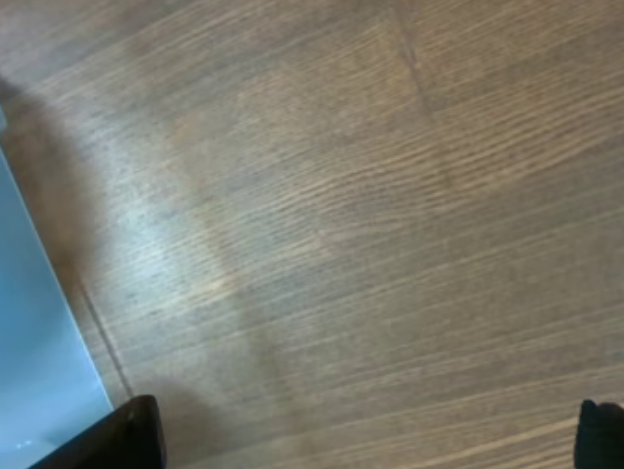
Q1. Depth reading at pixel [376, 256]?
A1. 30.7 centimetres

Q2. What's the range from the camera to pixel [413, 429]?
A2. 31.3 centimetres

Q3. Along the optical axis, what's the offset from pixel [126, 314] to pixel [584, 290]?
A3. -8.3 centimetres

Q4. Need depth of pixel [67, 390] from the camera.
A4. 33.9 centimetres

